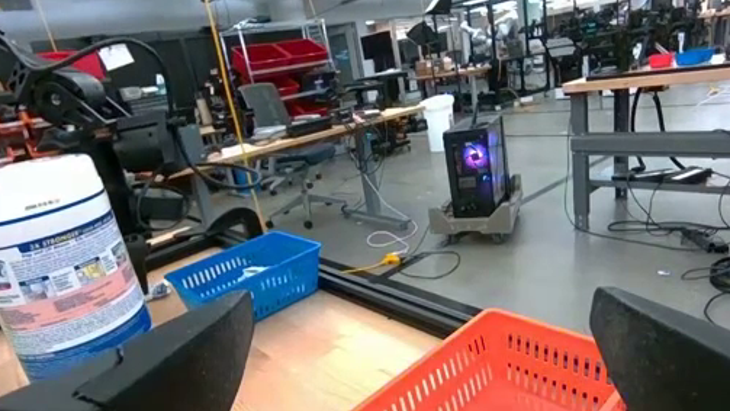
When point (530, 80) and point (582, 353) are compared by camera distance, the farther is point (530, 80).
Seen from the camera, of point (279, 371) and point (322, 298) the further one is point (322, 298).
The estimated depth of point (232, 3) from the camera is 439.7 cm.
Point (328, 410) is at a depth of 36.0 cm.
